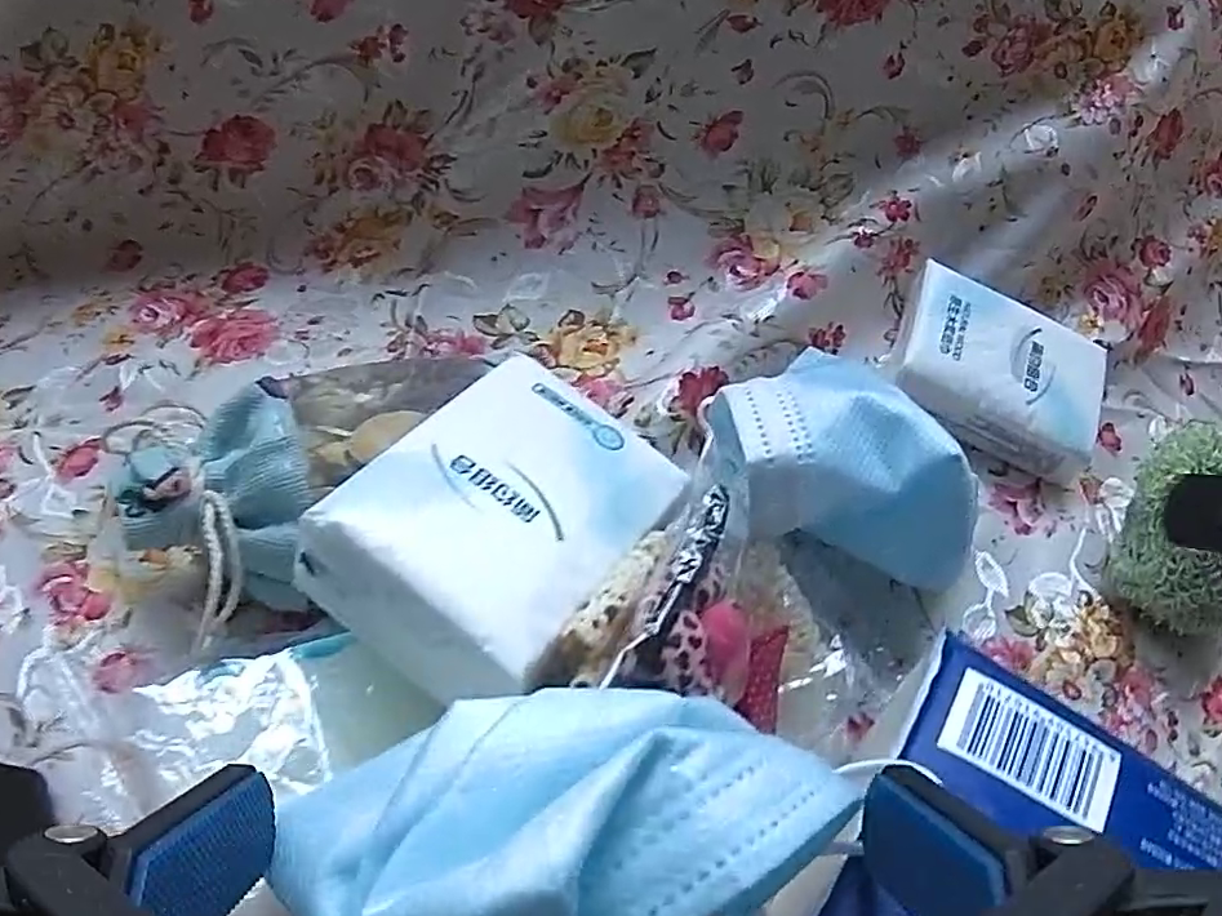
A time-of-flight sensor at the camera times light round trips. Which gives the shorter round trip: the white tissue pack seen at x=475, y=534 or the blue face mask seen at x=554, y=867? Format: JSON
Answer: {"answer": "the blue face mask"}
Trimming the image upward from its lower edge, which of the blue face mask or the white tissue pack is the first to be trimmed off? Format: JSON
Answer: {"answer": "the blue face mask"}
